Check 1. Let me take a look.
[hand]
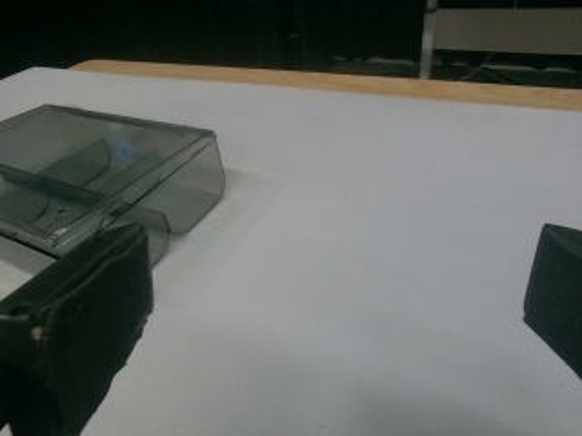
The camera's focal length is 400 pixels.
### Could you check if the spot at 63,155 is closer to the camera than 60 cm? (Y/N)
Y.

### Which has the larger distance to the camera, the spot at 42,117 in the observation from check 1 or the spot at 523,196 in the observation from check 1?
spot at 42,117 in the observation from check 1

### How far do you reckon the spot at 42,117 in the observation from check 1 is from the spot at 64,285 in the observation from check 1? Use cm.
32.1

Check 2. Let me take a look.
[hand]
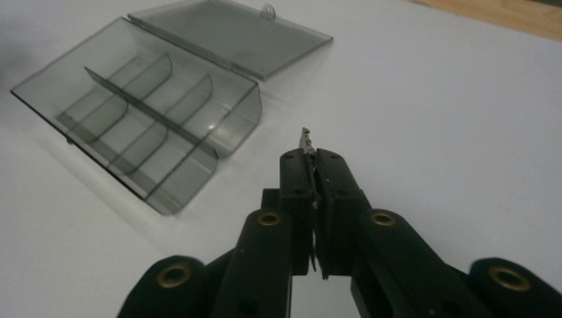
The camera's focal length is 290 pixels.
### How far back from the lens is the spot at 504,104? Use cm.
25.6

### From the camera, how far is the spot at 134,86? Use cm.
29.8

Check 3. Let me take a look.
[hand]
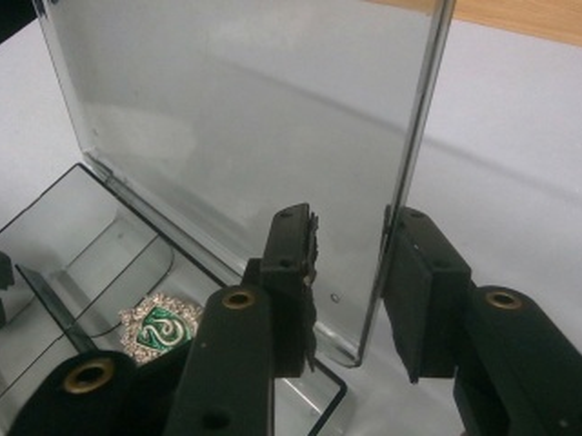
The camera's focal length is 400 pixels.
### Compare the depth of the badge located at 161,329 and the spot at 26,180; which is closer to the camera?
badge located at 161,329

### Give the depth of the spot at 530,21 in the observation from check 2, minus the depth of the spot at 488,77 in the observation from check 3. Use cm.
10.1

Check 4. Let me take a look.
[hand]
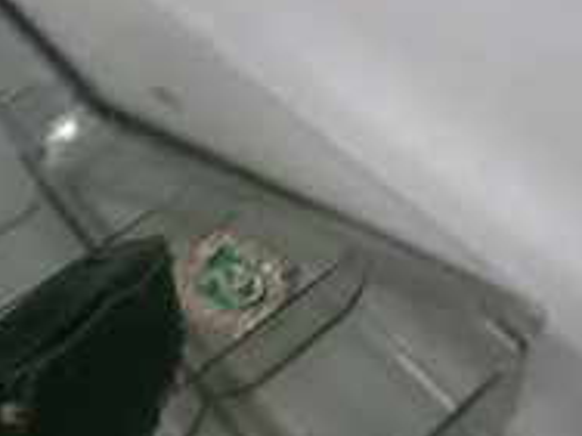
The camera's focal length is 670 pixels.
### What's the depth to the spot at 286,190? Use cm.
24.8

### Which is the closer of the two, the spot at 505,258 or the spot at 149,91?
spot at 505,258

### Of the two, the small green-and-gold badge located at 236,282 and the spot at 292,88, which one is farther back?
spot at 292,88

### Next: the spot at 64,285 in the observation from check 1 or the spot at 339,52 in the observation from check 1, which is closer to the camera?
spot at 64,285 in the observation from check 1

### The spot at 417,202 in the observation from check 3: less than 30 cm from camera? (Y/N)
Y.

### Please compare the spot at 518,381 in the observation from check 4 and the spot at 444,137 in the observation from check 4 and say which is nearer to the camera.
spot at 518,381 in the observation from check 4

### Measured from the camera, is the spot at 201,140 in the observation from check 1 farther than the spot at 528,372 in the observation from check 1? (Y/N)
Y.

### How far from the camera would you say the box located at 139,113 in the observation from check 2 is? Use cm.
28.1

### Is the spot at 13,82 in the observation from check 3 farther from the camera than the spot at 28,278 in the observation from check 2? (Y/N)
Y.

